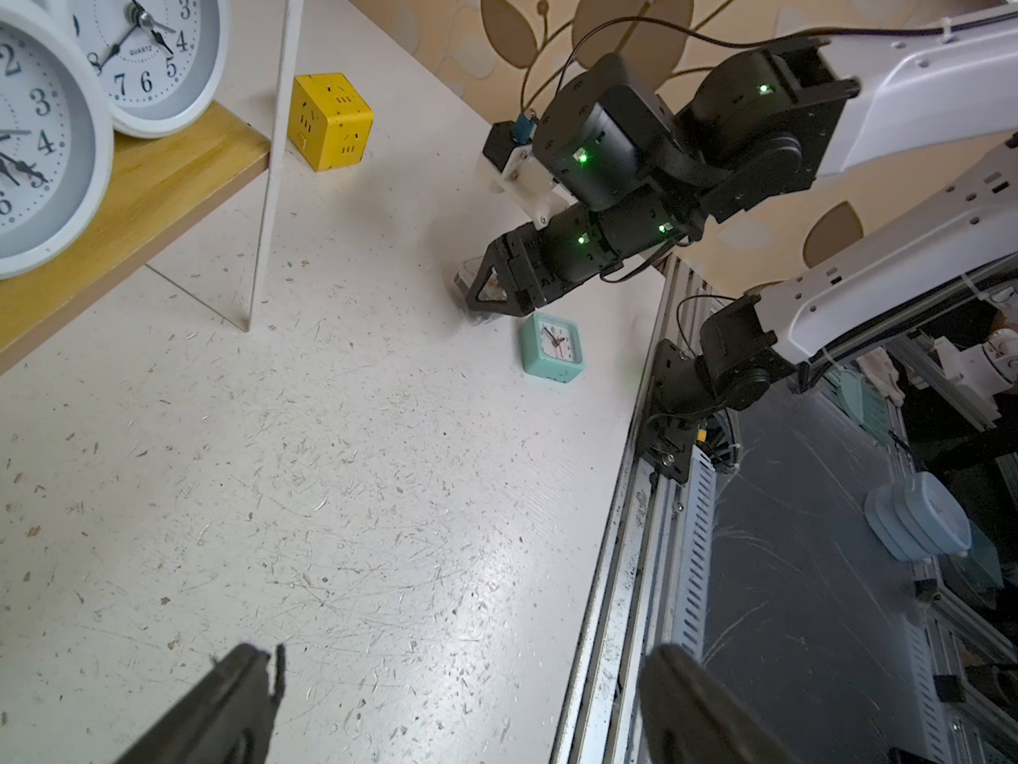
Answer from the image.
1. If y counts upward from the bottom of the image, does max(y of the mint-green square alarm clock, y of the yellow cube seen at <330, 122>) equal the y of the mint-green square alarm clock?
no
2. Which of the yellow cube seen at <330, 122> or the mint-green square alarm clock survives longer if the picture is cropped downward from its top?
the mint-green square alarm clock
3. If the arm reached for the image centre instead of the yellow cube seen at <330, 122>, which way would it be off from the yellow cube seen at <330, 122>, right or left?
right
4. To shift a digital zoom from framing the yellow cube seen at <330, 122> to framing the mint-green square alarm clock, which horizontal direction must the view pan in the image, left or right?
right
